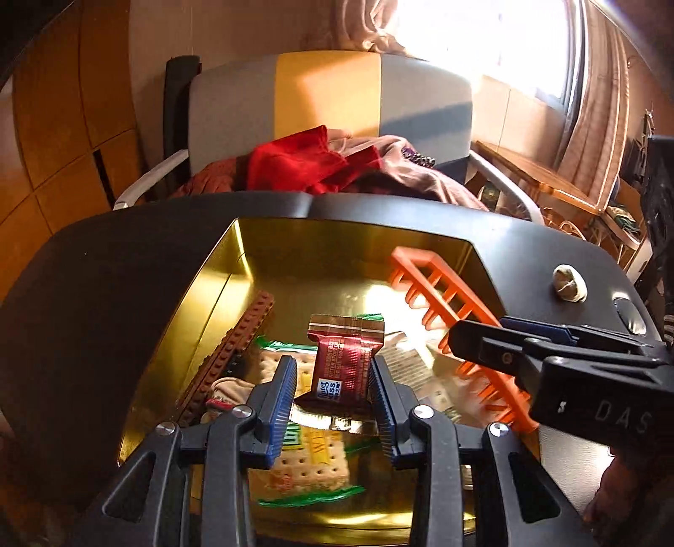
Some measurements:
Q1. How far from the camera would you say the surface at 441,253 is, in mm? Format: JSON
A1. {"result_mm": 274}

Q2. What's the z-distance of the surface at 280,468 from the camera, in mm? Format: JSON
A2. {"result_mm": 112}

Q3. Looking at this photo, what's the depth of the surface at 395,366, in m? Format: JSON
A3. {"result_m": 0.144}

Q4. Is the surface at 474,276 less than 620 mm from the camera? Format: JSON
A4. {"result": true}

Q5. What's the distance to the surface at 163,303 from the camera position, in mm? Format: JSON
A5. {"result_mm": 262}

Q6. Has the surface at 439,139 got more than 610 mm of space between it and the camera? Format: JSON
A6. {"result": true}

